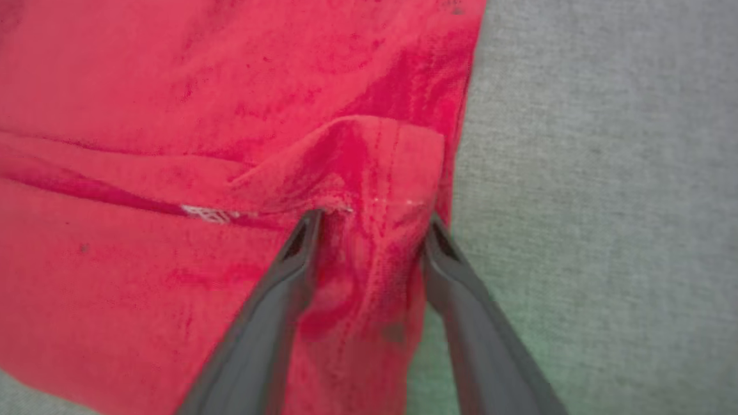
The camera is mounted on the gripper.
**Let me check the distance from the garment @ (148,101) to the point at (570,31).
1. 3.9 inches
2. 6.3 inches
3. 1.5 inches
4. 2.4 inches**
2. 6.3 inches

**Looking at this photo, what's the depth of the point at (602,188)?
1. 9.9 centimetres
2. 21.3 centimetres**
1. 9.9 centimetres

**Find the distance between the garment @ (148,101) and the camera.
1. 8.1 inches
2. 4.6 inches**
2. 4.6 inches

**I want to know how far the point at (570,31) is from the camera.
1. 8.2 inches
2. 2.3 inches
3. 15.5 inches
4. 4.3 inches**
4. 4.3 inches

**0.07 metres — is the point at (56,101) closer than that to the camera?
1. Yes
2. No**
2. No

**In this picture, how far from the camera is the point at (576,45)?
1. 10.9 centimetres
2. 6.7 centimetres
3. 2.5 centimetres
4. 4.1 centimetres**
1. 10.9 centimetres

